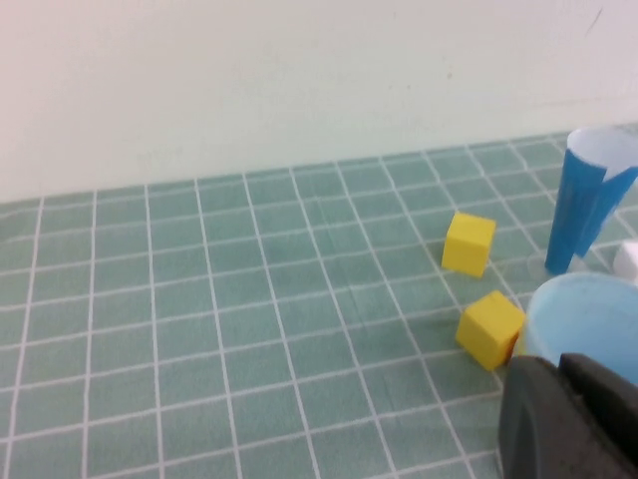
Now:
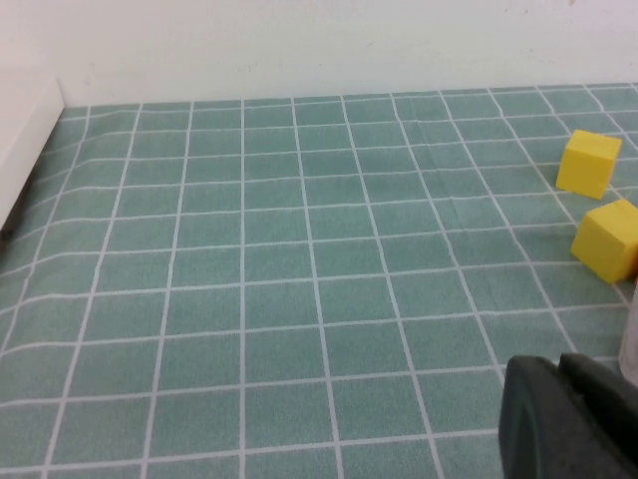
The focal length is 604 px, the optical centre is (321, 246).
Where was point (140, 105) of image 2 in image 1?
[41, 200]
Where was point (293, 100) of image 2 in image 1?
[197, 182]
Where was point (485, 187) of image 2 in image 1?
[381, 272]
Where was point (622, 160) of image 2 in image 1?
[499, 231]
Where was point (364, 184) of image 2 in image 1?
[270, 278]
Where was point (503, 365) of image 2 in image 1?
[401, 470]
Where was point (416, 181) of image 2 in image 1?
[317, 270]
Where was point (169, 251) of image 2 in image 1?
[84, 378]
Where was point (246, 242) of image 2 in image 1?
[160, 359]
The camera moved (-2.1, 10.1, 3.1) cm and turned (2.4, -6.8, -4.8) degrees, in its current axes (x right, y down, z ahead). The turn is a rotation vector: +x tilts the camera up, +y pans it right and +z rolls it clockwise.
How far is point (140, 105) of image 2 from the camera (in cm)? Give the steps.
Same point in image 1: (41, 200)
Lens distortion: small
Without the rotation = (41, 200) rotated by (-2.4, 6.8, 4.8) degrees = (128, 208)
Shift in y = 208 - 105 = 103 px
Pixels from centre = 208 - 246 = -38 px
Depth = (focal length * move down - pixels from centre * move ahead) / shift = (604 * 10.1 - (-38) * 3.1) / 103 = (6100.4 - (-117.8)) / 103 = 6218.2 / 103 = 60.4 cm
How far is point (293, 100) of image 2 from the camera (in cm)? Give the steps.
Same point in image 1: (197, 182)
Lens distortion: small
Without the rotation = (197, 182) rotated by (-2.4, 6.8, 4.8) degrees = (275, 201)
Shift in y = 201 - 100 = 101 px
Pixels from centre = 201 - 246 = -45 px
Depth = (focal length * move down - pixels from centre * move ahead) / shift = (604 * 10.1 - (-45) * 3.1) / 101 = (6100.4 - (-139.5)) / 101 = 6239.9 / 101 = 61.8 cm
